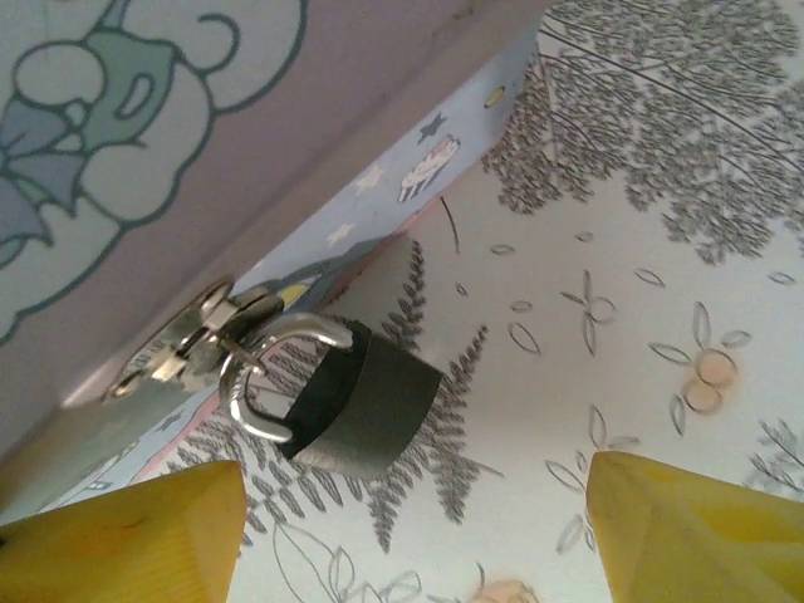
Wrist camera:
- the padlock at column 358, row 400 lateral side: left
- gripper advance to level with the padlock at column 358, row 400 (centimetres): 1
